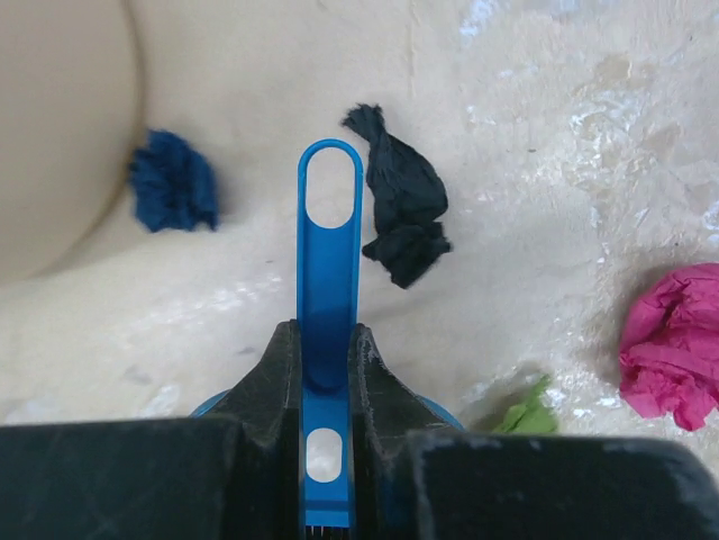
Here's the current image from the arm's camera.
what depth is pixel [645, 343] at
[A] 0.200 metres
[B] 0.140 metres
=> [A]
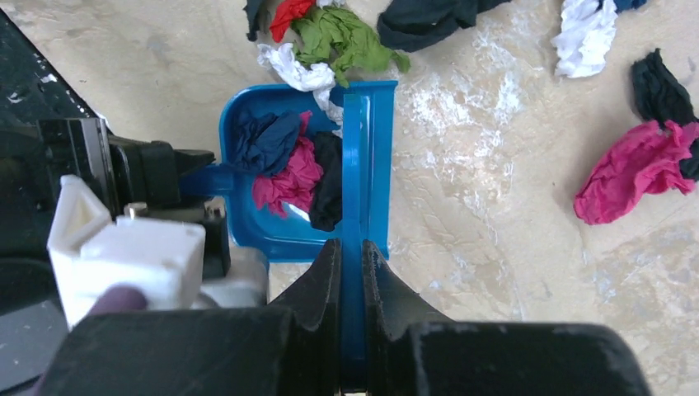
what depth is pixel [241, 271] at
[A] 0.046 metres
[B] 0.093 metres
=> [B]
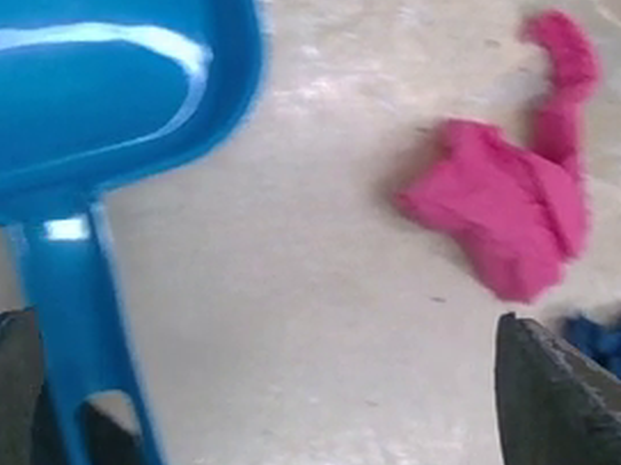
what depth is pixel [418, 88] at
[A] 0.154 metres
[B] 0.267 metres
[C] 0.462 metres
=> [B]
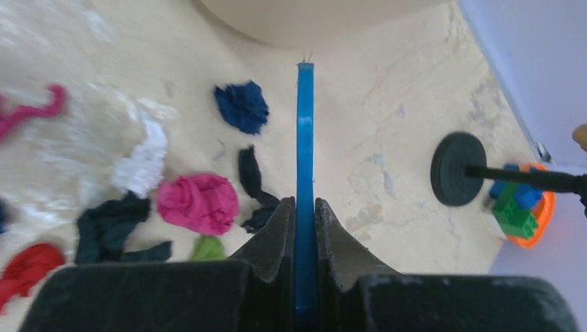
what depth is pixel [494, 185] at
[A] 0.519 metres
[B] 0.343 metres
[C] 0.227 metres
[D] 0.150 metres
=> [A]
